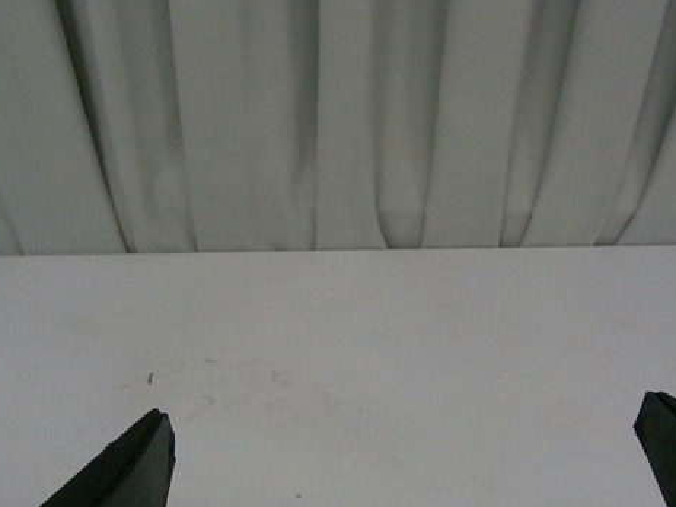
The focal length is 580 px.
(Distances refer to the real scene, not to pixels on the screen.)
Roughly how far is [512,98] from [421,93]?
0.287ft

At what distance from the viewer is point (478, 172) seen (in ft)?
1.974

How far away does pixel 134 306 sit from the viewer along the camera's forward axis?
2.042ft

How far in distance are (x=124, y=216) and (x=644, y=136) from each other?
0.561 m

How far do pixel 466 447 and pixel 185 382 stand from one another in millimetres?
244

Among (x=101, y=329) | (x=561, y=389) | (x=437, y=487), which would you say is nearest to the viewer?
(x=437, y=487)

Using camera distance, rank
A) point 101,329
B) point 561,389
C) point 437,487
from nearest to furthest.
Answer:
point 437,487 → point 561,389 → point 101,329

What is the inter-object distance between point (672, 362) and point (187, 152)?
1.662 feet

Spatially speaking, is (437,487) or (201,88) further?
(201,88)

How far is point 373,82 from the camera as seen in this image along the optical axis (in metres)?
0.561

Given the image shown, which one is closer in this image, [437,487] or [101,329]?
[437,487]

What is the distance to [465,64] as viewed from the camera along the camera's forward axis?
1.808ft

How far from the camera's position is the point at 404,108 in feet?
1.922

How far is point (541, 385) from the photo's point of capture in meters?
0.502

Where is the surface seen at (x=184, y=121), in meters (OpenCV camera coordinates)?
(-0.146, -0.125, 0.558)

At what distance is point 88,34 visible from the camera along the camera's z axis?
542mm

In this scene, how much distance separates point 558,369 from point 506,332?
0.239ft

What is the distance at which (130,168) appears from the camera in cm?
58.1

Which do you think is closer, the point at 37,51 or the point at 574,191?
the point at 37,51

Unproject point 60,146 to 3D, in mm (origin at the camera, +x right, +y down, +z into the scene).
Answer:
(-275, -106, 576)

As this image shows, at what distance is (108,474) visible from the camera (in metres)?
0.081

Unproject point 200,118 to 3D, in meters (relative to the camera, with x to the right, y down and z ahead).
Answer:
(-0.131, -0.128, 0.558)

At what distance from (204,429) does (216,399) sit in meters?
0.034
